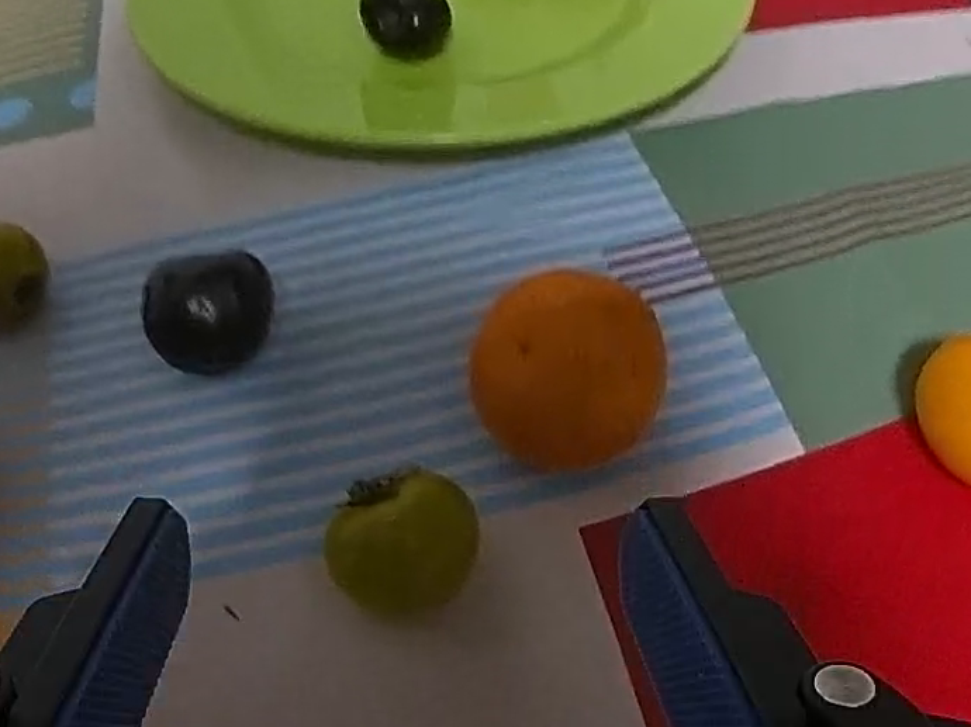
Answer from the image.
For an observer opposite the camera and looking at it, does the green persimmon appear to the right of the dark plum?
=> No
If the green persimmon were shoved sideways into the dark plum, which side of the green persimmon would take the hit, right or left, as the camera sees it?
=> Left
